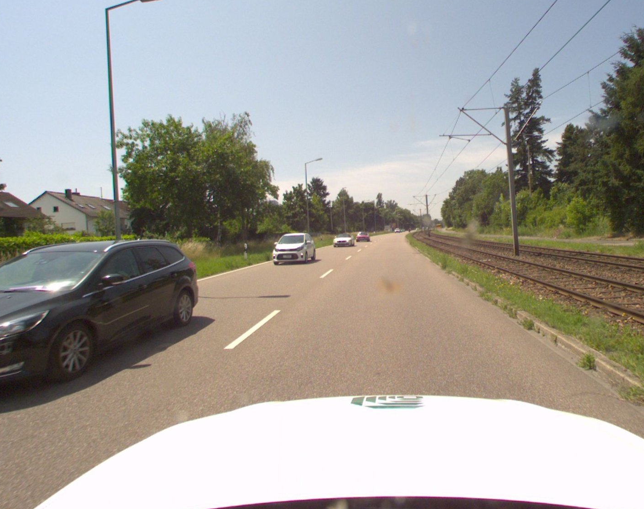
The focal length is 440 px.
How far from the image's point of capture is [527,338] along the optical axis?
5.71m

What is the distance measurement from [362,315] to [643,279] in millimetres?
7128

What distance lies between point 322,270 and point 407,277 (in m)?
4.06

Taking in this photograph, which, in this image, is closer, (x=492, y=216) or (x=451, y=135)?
(x=451, y=135)

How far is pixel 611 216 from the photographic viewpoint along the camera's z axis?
31396 mm

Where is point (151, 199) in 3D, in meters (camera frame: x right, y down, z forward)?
(-13.18, -4.41, 37.15)

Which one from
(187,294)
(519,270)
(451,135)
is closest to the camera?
(187,294)

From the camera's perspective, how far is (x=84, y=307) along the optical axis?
18.7ft

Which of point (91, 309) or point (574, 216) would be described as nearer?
point (91, 309)

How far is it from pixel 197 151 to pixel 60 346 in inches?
1184

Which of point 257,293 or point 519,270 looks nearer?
point 257,293

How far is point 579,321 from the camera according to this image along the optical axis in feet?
19.3

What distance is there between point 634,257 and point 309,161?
107 feet

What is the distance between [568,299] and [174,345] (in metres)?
7.00

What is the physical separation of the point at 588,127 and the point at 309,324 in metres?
66.6

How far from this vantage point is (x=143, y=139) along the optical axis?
112ft

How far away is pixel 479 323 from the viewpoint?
21.9 feet

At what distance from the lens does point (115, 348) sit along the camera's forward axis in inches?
237

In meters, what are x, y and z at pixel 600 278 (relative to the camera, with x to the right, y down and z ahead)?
(6.90, 0.60, 10.13)

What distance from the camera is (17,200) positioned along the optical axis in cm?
6522

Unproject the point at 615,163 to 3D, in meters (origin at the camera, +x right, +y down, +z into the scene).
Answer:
(20.40, -6.21, 27.91)

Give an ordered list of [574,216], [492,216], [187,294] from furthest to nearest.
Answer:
1. [492,216]
2. [574,216]
3. [187,294]

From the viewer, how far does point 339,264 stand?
19.3 metres
